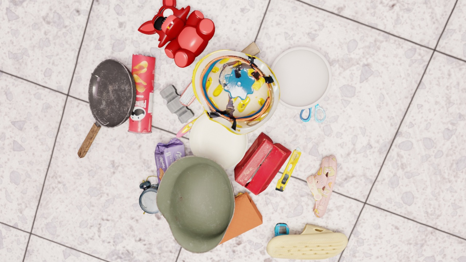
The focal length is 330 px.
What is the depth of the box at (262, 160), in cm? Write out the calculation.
Endpoints: (279, 143), (247, 188)
Physical size ≈ 16.5 cm
Size in pixels = √((279 - 247)² + (188 - 143)²) = 55 px
Depth = focal length · physical size / size in pixels = 330 · 16.5 / 55 = 99.0 cm
